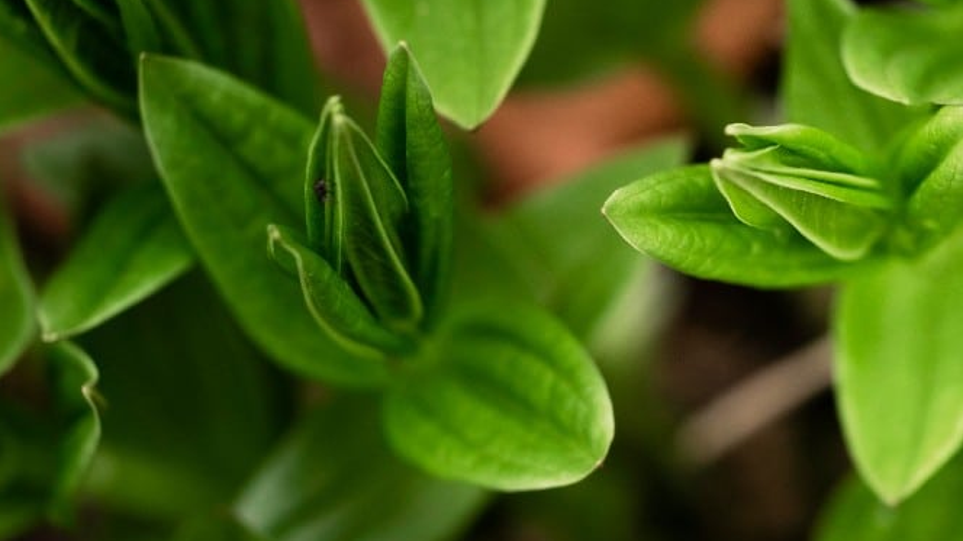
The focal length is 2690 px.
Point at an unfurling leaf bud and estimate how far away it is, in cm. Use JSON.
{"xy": [373, 218], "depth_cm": 30.1}
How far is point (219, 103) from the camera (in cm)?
31.4
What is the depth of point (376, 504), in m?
0.36
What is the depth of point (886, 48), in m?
0.31
